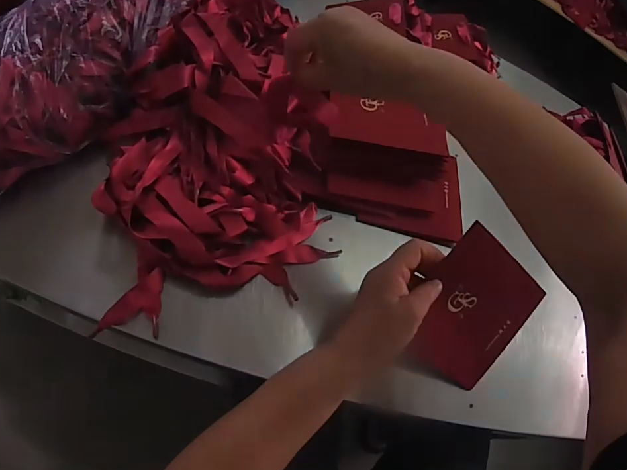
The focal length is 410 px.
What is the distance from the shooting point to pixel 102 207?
368mm

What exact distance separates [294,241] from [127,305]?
0.185 m

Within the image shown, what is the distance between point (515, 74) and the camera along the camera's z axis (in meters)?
0.695

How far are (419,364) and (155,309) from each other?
0.279 metres

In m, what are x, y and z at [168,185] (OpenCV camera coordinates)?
(-0.142, -0.049, 0.379)

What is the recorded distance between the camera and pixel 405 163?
0.444 meters

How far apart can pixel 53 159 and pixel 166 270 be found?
19.9 cm

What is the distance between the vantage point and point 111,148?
0.416 metres

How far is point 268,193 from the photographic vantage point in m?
0.428

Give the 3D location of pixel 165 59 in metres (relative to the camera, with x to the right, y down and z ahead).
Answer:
(-0.164, -0.197, 0.404)

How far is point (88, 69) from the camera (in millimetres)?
372

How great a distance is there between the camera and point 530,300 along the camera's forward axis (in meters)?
0.402

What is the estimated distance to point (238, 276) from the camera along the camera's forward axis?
402 mm

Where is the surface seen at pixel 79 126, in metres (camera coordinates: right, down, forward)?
(-0.260, -0.123, 0.390)

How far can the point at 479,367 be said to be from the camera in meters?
0.410
